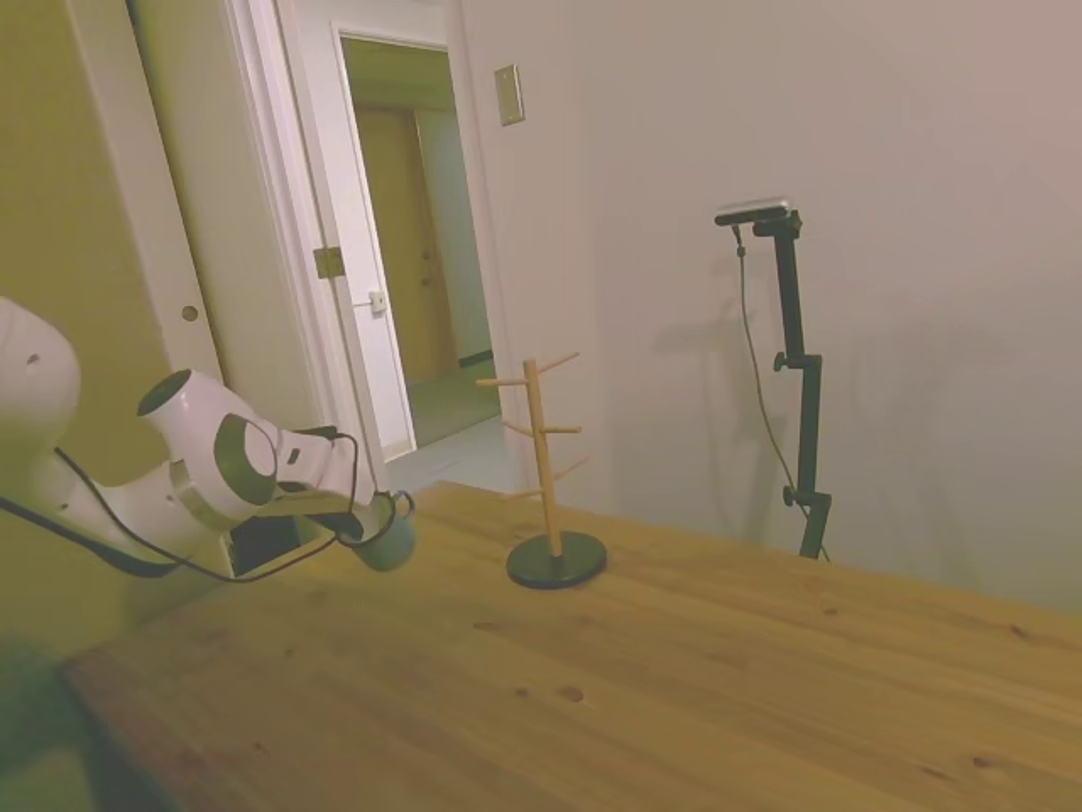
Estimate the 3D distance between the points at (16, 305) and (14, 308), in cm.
0.4
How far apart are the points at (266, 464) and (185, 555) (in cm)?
12.0
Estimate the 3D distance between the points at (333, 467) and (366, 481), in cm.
4.7
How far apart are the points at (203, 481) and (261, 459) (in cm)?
6.1
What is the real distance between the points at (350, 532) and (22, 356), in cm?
50.1
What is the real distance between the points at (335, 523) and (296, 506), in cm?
6.4
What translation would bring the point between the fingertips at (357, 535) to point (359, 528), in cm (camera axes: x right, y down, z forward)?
0.5, -1.2, -1.1
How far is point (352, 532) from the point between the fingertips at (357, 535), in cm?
2.9
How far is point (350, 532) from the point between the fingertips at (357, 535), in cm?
3.3
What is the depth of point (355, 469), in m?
0.807
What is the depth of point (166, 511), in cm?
64.0
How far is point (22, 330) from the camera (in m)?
0.468
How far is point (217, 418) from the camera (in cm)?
68.6
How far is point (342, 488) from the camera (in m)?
0.784
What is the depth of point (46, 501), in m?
0.568
